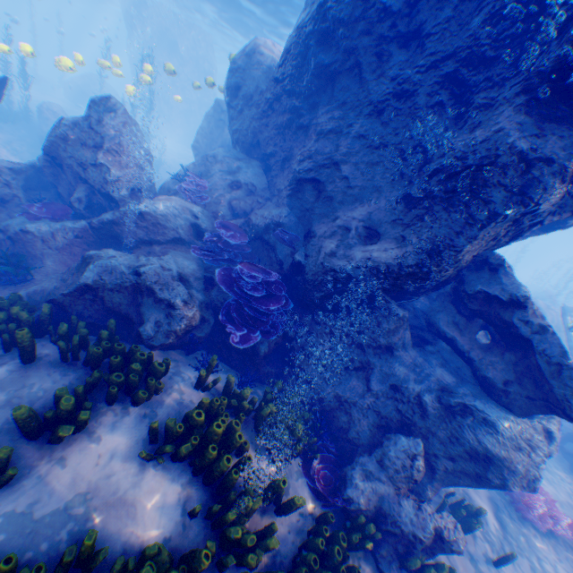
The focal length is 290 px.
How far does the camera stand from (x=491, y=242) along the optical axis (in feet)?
18.5

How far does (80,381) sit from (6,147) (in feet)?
69.6

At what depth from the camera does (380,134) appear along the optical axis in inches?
259

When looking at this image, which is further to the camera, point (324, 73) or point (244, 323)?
point (324, 73)

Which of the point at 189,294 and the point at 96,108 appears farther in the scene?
the point at 96,108

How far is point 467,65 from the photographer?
17.5 feet

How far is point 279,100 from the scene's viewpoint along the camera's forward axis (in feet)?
29.0

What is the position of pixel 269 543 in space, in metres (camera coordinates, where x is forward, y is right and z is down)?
(3.72, -0.21, 3.33)

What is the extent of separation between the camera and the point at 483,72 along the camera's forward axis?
5.17 metres

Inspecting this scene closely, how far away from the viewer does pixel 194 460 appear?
13.5ft

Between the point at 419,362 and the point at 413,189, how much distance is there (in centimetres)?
380

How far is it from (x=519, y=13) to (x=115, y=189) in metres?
9.55

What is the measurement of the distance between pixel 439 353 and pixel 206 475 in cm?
557

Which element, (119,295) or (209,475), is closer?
(209,475)

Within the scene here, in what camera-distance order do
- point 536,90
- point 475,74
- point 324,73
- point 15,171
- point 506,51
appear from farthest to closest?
point 15,171, point 324,73, point 475,74, point 506,51, point 536,90

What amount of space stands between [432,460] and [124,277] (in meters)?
7.25

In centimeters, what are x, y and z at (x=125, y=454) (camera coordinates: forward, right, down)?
(399, -224, 234)

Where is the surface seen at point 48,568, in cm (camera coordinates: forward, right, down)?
(293, -243, 288)

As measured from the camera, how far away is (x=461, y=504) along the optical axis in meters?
6.78

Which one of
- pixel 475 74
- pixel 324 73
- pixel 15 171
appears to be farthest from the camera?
pixel 15 171

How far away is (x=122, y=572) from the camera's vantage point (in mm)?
3066

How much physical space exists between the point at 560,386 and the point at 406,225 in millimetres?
3900

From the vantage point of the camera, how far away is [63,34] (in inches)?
1080
